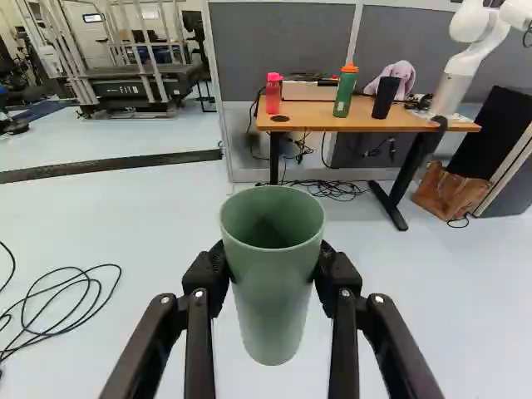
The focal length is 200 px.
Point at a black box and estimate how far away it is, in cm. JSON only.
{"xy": [498, 125], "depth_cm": 105.1}
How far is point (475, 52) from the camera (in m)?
0.764
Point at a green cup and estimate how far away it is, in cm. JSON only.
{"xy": [273, 291], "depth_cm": 13.5}
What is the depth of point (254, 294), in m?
0.140
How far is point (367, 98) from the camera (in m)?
1.221
